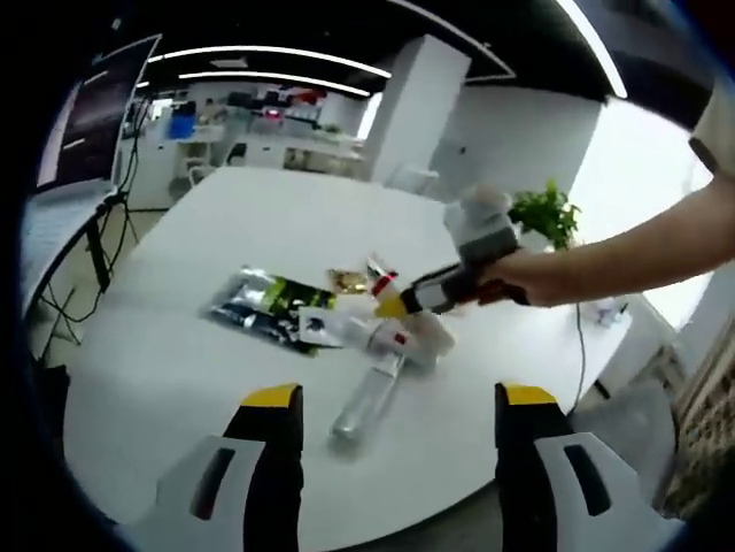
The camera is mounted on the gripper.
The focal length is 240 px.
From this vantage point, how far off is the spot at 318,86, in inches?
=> ~152.7 in.
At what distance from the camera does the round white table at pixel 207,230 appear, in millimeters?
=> ~373 mm.
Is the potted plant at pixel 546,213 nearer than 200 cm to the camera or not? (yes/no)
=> Yes.
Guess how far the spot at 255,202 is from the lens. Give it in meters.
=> ~0.546 m.
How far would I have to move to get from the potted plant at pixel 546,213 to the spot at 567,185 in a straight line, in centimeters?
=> ~166.6 cm.
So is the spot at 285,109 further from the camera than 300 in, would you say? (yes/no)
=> No.
